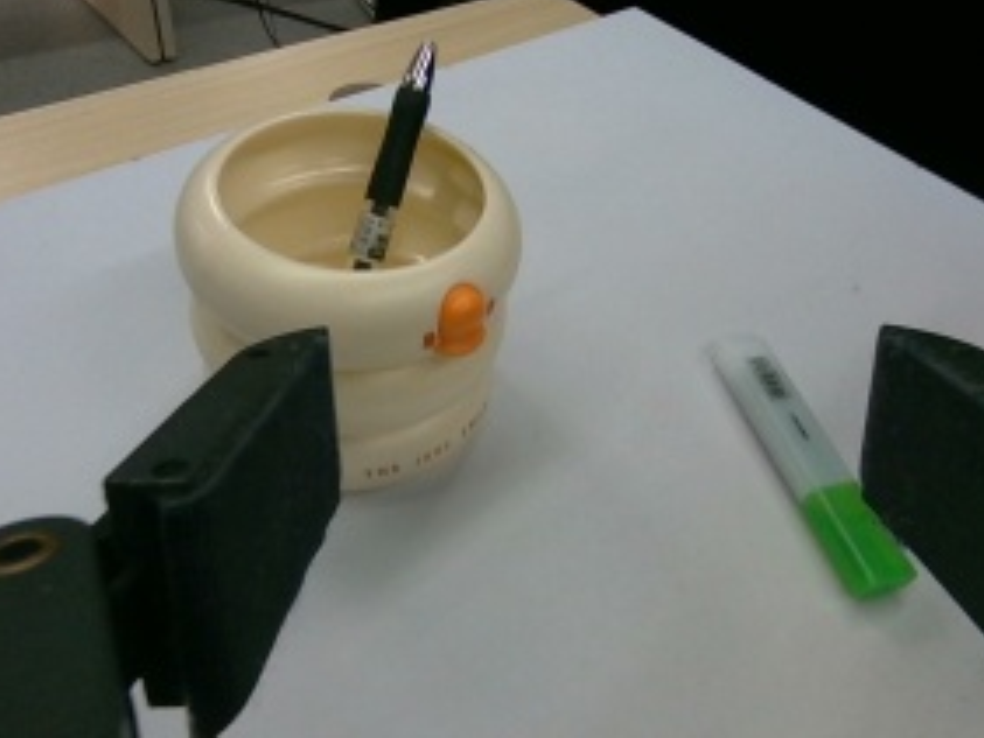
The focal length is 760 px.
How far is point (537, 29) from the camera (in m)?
0.59
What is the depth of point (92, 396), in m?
0.27
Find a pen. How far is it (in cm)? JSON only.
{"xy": [866, 554], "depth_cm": 26.3}
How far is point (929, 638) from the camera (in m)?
0.26
